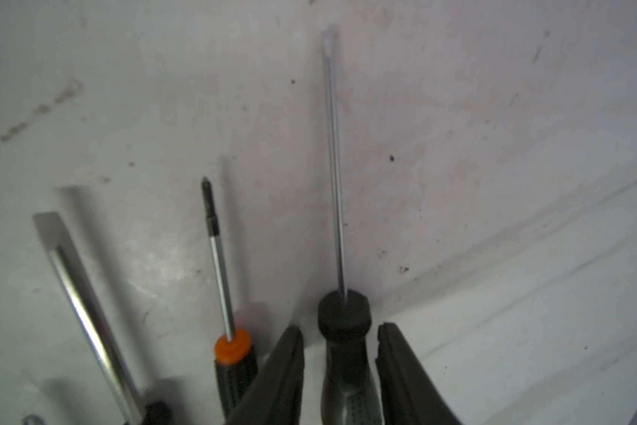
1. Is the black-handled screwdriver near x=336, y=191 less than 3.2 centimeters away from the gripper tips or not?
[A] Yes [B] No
B
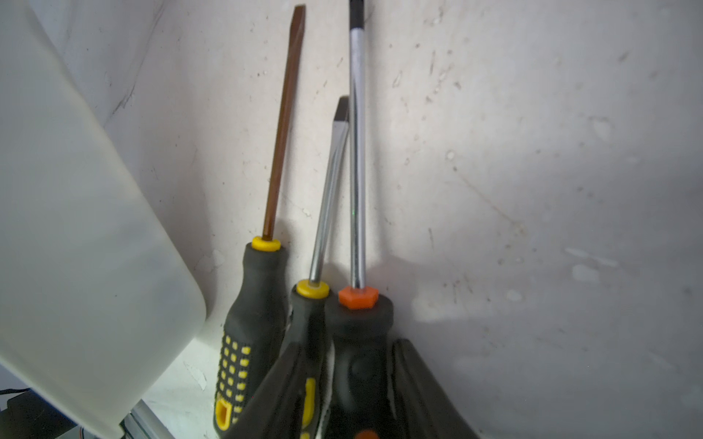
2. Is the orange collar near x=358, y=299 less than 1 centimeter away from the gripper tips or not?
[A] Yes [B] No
B
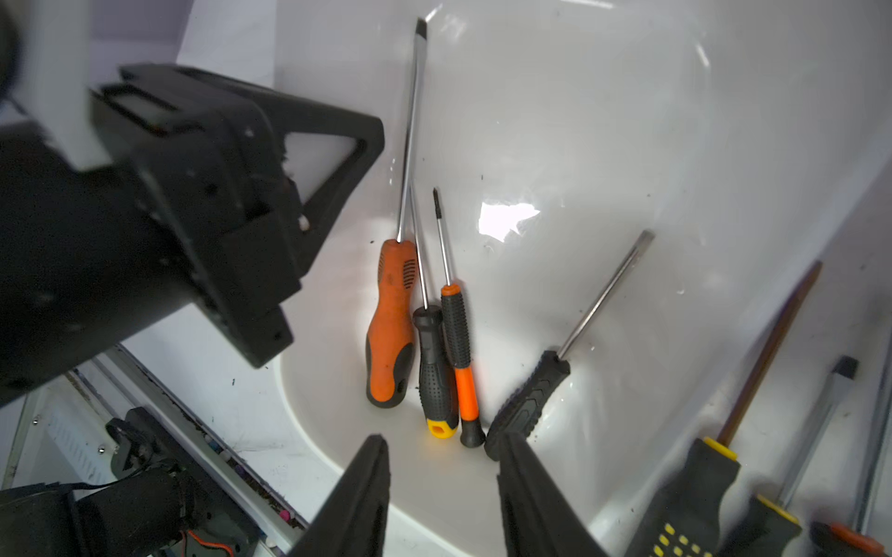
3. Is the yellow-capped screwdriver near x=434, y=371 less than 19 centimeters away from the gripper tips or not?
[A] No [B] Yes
B
